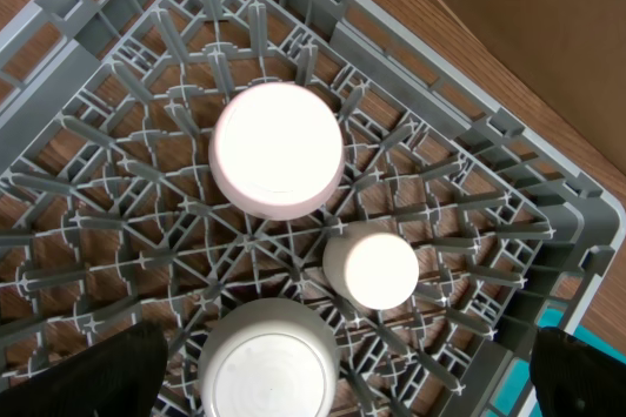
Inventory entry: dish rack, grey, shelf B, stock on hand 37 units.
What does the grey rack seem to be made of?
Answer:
The grey rack seems to be made of plastic.
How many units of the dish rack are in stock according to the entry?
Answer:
The entry lists 37 units in stock.
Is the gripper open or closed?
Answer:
The gripper is open, with its two dark fingers far apart.
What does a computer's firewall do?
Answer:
Filters network traffic to block unwanted connections
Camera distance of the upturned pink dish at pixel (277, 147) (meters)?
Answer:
0.298
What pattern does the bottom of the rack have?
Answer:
An open lattice with upright prongs
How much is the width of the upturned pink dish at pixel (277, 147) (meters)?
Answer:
0.105
